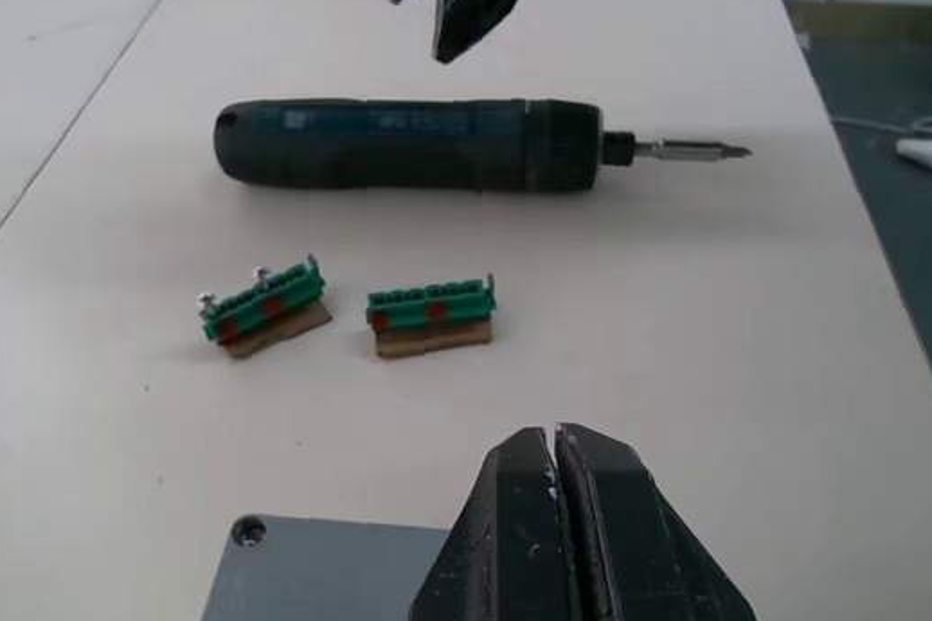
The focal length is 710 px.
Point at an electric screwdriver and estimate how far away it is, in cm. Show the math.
Location: (531, 146)
Opposite edges: (482, 101), (482, 189)
Size in the image = 189 - 101 = 88 px
True size ≈ 3.5 cm
Distance = focal length · true size / size in the image = 710 · 3.5 / 88 = 28.2 cm
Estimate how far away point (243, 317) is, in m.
0.25
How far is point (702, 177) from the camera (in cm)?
32.9
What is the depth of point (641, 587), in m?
0.06
